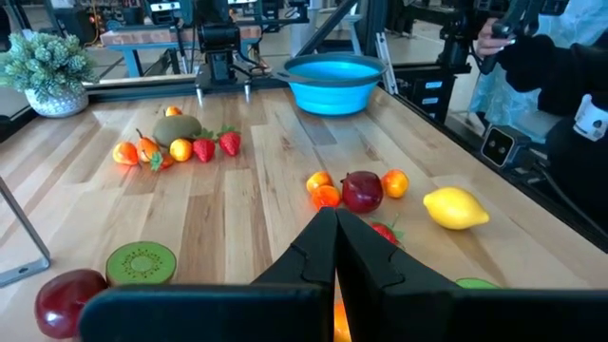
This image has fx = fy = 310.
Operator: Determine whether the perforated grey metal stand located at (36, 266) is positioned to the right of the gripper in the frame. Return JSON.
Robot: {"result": false}
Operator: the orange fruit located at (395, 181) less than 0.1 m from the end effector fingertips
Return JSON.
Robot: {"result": false}
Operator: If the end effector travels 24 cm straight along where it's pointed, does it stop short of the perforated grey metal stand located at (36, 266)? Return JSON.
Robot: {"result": false}
